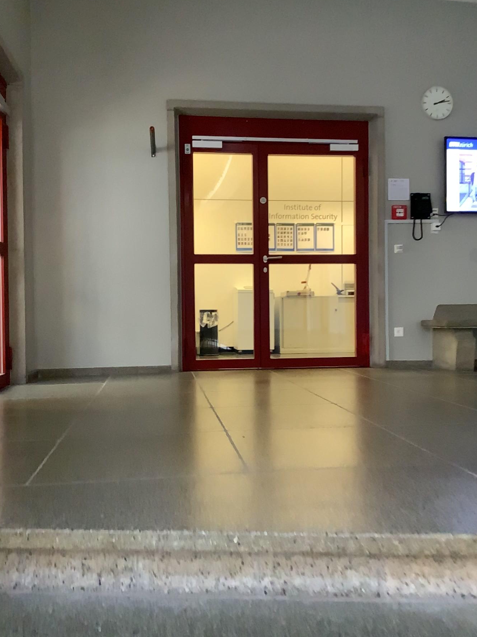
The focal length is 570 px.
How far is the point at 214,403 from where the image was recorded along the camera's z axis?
326 cm

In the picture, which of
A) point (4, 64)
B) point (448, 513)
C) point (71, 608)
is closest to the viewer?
point (71, 608)

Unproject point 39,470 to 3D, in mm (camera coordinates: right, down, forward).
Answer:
(-666, 509, 1923)

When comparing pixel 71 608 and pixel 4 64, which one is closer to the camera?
pixel 71 608

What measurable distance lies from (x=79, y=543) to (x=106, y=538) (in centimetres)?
8

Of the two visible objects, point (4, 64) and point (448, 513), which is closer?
point (448, 513)

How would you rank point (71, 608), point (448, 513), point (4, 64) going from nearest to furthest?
1. point (71, 608)
2. point (448, 513)
3. point (4, 64)

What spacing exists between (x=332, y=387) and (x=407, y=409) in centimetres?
96

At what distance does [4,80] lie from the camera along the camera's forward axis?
14.5 ft

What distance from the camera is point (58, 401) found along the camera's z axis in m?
3.52

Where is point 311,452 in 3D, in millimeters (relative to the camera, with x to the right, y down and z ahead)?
(272, 499, 2153)

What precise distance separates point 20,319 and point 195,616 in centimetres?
388

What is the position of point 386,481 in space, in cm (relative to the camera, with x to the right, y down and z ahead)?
(46, 50, 177)

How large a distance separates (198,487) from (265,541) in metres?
0.36

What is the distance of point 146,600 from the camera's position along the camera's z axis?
140 centimetres

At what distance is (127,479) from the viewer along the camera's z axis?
1.84 meters

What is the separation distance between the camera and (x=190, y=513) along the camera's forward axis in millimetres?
1545

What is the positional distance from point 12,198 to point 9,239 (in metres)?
0.35

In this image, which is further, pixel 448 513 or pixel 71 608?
pixel 448 513

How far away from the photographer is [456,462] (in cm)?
197

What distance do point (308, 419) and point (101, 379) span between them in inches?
86.7

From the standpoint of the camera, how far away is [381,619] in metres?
1.32

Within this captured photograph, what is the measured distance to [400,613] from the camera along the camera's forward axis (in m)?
1.34
